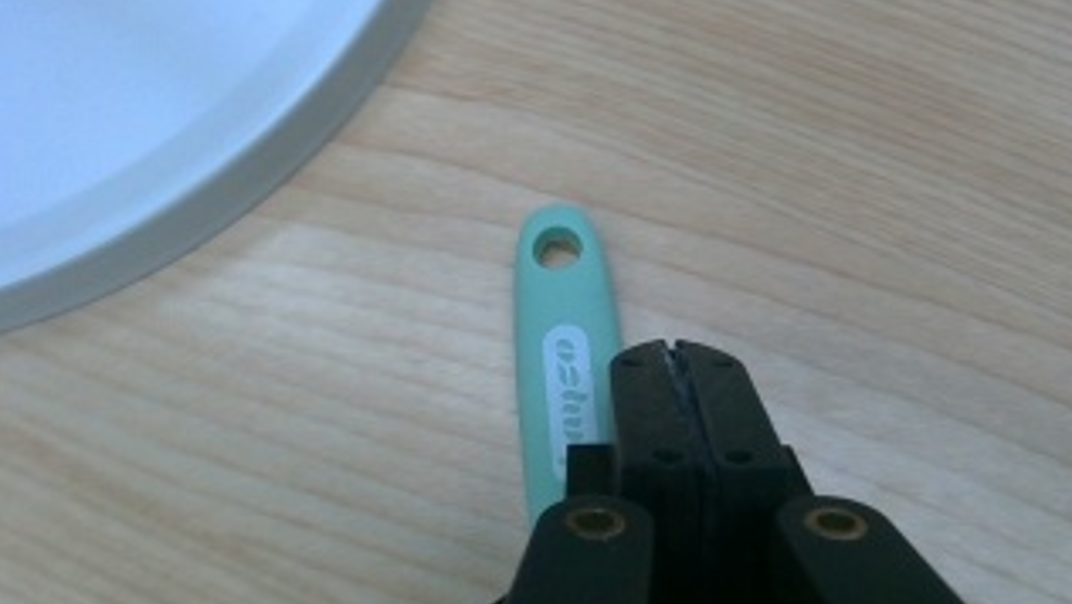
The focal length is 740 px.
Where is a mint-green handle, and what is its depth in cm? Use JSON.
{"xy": [564, 357], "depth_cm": 9.6}
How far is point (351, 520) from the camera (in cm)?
11.7
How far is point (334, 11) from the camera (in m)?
0.131
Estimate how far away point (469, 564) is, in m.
0.115
